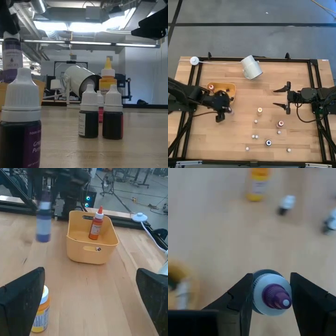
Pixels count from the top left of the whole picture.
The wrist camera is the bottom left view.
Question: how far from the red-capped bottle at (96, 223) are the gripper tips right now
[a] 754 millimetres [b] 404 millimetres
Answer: [b] 404 millimetres

